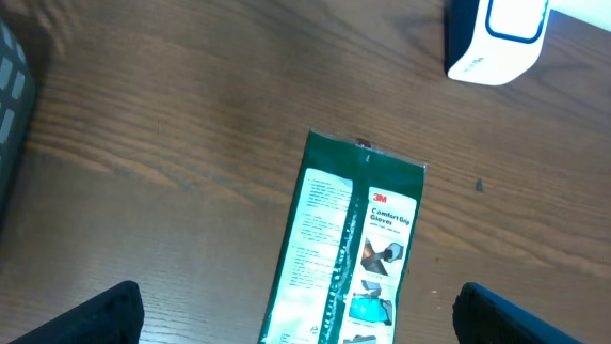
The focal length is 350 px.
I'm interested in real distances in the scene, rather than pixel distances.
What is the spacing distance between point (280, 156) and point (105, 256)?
0.192 m

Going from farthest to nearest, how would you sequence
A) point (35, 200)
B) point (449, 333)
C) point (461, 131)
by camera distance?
1. point (461, 131)
2. point (449, 333)
3. point (35, 200)

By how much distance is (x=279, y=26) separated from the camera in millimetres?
389

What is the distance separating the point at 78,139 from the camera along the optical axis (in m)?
0.319

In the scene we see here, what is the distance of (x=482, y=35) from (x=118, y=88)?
38.0 centimetres

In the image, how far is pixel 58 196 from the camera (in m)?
0.307

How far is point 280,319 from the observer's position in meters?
0.330

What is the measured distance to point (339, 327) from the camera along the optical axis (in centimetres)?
33.8

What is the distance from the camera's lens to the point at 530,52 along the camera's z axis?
393mm

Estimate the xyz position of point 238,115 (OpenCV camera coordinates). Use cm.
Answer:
(-7.0, -5.8, 36.1)

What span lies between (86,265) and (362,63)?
0.353 m

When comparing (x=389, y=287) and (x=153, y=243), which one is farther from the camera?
(x=389, y=287)

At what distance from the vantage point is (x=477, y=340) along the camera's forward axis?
85 mm

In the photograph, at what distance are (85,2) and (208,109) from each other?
0.160 meters

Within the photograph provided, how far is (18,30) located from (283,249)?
32.9 cm

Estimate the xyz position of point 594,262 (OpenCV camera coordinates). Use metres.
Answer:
(0.371, 0.116, 0.449)

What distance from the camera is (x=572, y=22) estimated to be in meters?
0.505

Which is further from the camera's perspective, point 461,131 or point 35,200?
point 461,131

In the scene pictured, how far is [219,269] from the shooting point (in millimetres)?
332

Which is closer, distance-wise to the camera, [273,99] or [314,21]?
[273,99]

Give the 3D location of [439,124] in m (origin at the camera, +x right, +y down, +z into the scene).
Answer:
(0.161, -0.057, 0.422)

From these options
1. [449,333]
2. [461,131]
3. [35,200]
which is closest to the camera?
[35,200]

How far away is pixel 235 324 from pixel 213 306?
27 millimetres
